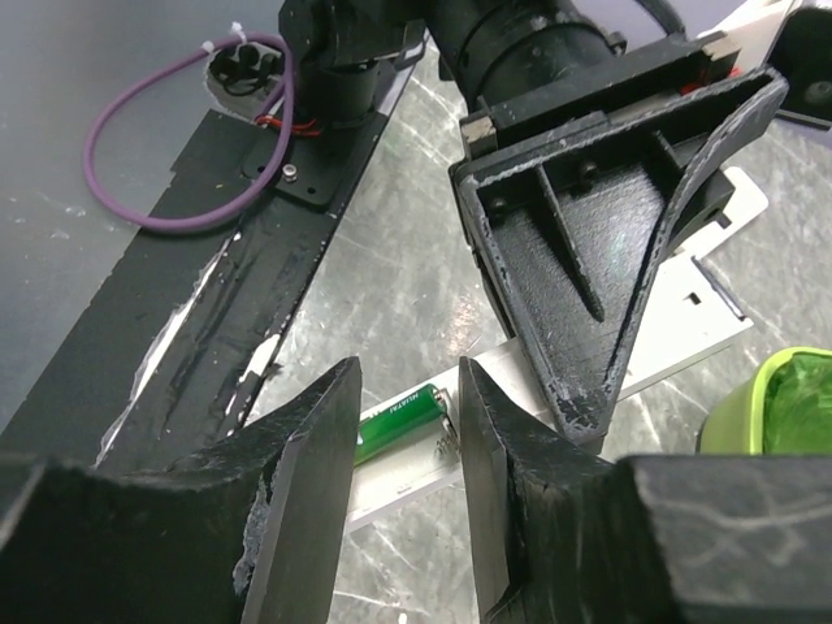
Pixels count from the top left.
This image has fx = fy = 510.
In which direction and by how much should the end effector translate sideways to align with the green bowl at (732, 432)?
Right: 21.2 cm.
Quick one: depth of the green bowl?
Roughly 34.2 cm.
